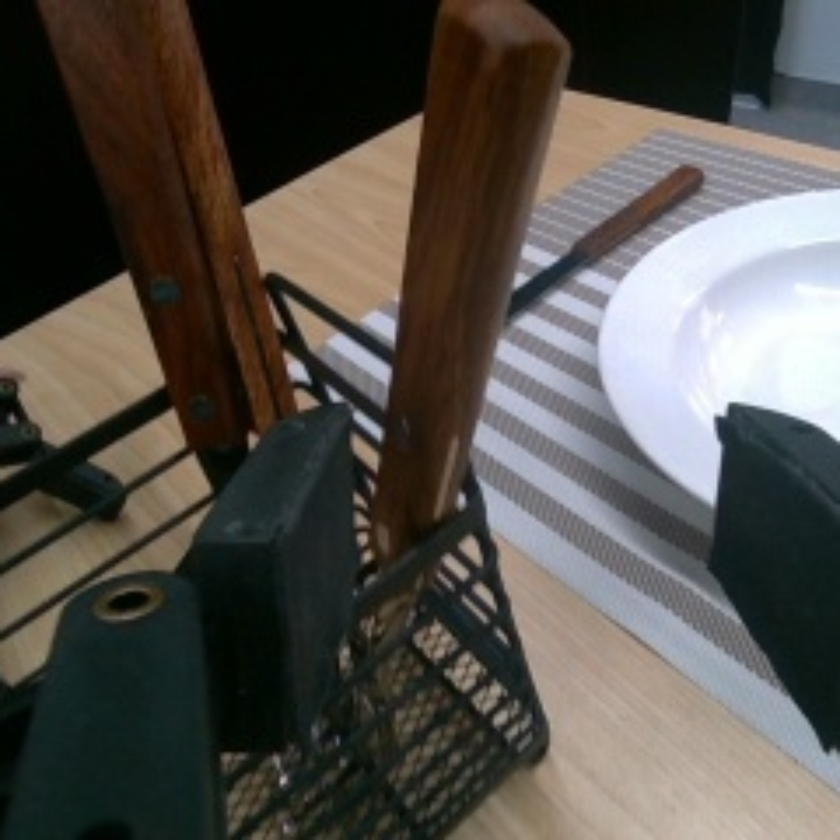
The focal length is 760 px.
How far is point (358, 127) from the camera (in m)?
1.357
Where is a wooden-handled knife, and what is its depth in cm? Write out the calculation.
Pixel: (124, 43)
Opposite edges: (117, 231), (236, 191)
Apparent span = √((236 − 117)² + (231 − 191)²) = 126 px
True span ≈ 2.5 cm
Distance = focal length × true span / apparent span = 760 × 2.5 / 126 = 15.1 cm
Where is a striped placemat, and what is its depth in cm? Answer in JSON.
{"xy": [589, 509], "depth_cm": 28.9}
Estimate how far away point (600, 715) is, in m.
0.232
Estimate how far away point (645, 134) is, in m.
0.502
